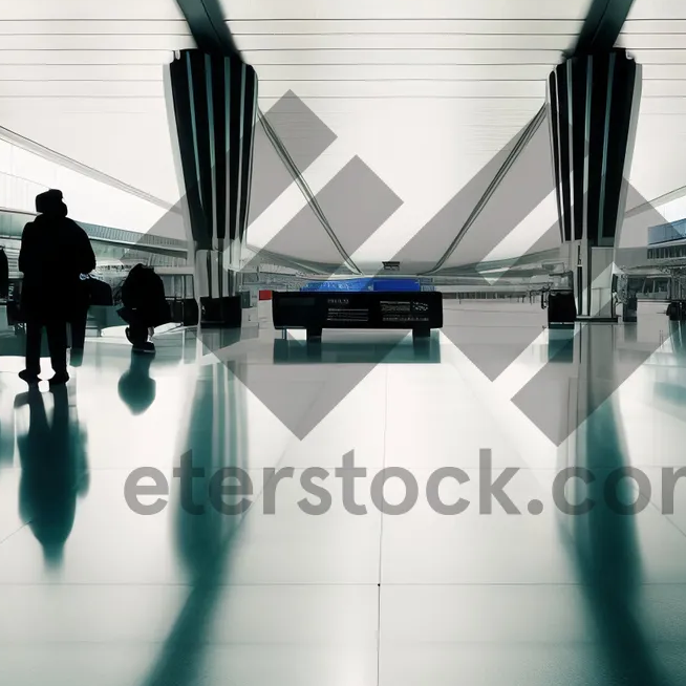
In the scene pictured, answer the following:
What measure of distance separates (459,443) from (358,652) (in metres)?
3.14

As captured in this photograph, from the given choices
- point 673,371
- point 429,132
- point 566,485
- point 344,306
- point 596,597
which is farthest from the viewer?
point 429,132

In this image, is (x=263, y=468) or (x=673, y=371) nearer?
(x=263, y=468)

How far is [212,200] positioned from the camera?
25560mm

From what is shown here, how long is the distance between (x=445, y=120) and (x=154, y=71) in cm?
1220

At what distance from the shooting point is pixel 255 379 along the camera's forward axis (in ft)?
30.9

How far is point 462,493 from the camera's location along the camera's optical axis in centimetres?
399

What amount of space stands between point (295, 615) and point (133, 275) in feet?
40.2

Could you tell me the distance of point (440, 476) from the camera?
4372 mm

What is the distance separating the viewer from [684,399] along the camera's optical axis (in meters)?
7.49

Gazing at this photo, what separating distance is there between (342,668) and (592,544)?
1297 millimetres

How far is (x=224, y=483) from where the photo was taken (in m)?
4.23

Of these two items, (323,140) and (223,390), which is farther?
(323,140)

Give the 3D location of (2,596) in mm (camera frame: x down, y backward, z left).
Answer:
(727, -2774, 976)

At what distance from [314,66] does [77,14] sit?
706 cm

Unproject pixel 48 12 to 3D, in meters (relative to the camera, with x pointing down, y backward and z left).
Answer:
(-7.80, -21.56, 6.88)

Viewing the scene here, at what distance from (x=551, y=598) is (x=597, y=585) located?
0.63 feet

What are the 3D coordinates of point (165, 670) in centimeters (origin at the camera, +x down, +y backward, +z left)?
(76, -222, 41)

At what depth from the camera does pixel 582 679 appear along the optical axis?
2093mm

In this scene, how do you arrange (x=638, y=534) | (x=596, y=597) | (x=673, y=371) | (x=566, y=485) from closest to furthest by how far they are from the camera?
(x=596, y=597)
(x=638, y=534)
(x=566, y=485)
(x=673, y=371)

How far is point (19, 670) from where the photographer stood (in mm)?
2254

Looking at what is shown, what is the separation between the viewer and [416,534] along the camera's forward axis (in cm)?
333

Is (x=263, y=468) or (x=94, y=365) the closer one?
(x=263, y=468)
